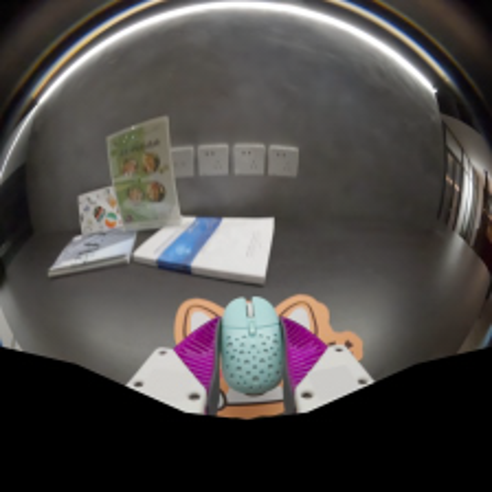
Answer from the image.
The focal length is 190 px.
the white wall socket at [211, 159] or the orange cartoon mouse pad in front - the orange cartoon mouse pad
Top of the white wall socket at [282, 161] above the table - 9.2 inches
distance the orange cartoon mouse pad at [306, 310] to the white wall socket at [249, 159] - 17.0 inches
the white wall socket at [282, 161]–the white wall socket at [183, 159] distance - 11.5 inches
